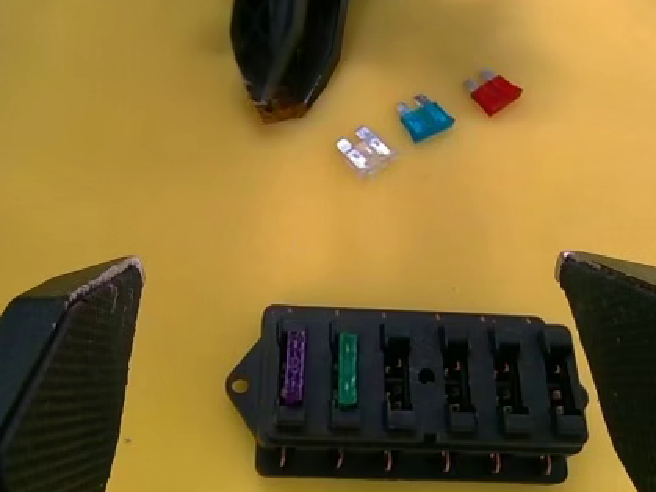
Which is farther away in this picture, the surface at x=457, y=483 or the surface at x=13, y=405? Answer: surface at x=457, y=483
Give the depth of the surface at x=259, y=337 relative to the camera. I need it in m. Digits only. Answer: 0.20
What is the distance between the camera and the surface at x=85, y=411? I need it in m. Digits only. Answer: 0.08
Distance of the surface at x=64, y=411 from the lens? I need it in m. Digits only. Answer: 0.07
Is the surface at x=328, y=118 more than 0.1 m from where the picture was taken? Return a boolean. Answer: true
What's the distance to the surface at x=400, y=383 from the camera position? I need it in m. Digits only. Answer: 0.17
